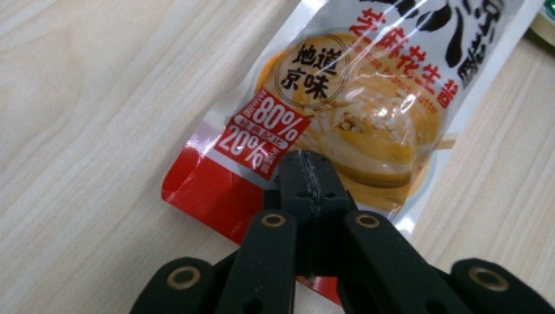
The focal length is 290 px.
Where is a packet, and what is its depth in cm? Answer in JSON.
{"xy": [355, 88], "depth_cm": 10.9}
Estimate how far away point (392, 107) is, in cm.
10.8
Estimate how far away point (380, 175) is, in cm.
10.1
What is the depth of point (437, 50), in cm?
11.4
